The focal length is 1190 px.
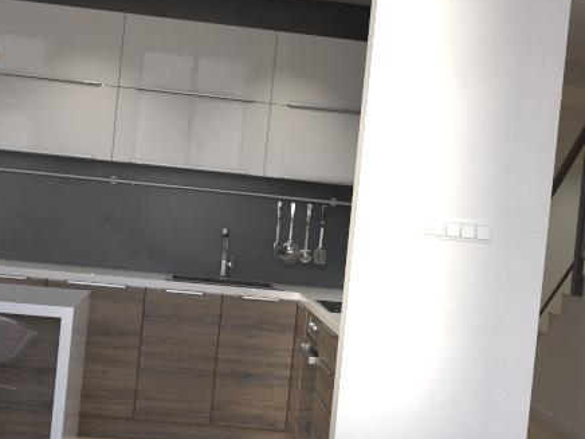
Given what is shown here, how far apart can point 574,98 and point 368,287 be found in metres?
6.47

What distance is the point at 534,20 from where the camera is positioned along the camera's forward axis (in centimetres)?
454

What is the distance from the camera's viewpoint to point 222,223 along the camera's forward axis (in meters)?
6.85

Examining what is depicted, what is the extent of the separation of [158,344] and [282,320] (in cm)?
66

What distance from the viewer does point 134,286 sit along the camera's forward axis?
6.21m

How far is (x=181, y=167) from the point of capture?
649cm

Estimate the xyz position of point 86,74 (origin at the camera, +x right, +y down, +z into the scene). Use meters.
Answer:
(-1.10, -0.78, 6.45)

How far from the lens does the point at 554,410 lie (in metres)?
7.77

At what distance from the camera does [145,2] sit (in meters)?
6.79

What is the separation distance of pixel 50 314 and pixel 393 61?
1586 millimetres

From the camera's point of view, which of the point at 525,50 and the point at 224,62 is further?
the point at 224,62

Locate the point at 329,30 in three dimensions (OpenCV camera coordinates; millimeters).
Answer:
(215, -1091, 6884)

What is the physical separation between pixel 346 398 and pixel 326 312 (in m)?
0.80

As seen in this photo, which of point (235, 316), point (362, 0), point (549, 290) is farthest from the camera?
point (549, 290)

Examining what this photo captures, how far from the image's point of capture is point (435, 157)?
452 centimetres

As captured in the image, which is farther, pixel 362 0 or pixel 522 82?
pixel 362 0

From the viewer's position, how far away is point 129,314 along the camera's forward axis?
6.21 m

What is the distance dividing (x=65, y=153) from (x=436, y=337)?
273cm

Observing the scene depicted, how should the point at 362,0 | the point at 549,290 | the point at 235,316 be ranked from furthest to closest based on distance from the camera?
the point at 549,290 → the point at 362,0 → the point at 235,316

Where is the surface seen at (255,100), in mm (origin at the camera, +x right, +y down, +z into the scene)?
(-200, -652, 6531)

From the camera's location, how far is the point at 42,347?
4595 mm

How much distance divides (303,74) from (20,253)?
1875 mm

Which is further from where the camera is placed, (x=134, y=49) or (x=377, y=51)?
(x=134, y=49)
